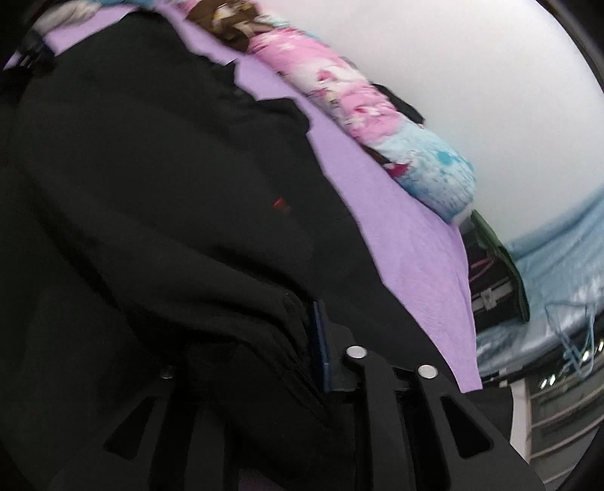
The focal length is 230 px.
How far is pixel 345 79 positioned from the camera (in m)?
0.586

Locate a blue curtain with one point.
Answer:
(558,264)

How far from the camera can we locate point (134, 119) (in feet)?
0.506

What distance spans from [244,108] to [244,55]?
540mm

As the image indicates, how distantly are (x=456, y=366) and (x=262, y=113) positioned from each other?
17.84 inches

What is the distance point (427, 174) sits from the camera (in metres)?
0.584

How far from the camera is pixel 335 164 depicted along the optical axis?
1.384 feet

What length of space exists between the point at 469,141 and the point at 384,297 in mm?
1001

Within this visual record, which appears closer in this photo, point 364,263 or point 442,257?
point 364,263

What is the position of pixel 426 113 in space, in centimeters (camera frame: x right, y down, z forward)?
(56.5, -61.8, 77.9)

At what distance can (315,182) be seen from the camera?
9.80 inches

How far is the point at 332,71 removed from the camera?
57.1cm

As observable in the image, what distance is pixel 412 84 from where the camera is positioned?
2.424ft

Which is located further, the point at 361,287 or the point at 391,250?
the point at 391,250

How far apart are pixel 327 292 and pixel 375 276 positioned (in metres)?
0.077

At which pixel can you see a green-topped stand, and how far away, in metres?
(498, 257), 0.506 metres

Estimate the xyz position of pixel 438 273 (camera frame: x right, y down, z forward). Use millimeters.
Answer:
(269, 39, 393)

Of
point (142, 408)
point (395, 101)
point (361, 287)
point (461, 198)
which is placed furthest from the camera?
point (395, 101)

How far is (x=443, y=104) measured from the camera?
28.34 inches
